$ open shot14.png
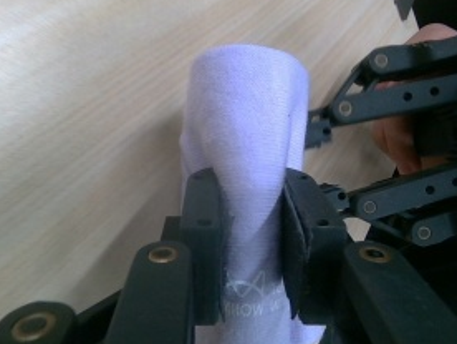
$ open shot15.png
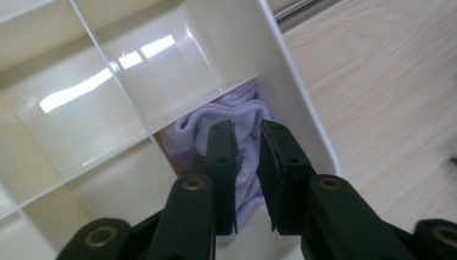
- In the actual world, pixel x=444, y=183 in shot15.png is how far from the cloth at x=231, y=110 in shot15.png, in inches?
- 9.5 inches
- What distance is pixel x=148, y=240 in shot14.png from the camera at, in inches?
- 4.9 inches
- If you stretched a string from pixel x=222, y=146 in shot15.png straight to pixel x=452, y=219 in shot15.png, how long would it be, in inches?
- 10.9 inches
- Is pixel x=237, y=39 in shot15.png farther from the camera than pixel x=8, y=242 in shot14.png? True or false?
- true
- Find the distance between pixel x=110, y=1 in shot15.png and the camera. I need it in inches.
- 4.8 inches
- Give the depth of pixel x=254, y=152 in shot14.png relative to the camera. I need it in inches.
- 3.6 inches
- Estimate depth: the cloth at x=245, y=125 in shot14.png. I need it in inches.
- 3.6 inches
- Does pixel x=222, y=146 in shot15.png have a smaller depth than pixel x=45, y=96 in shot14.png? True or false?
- true
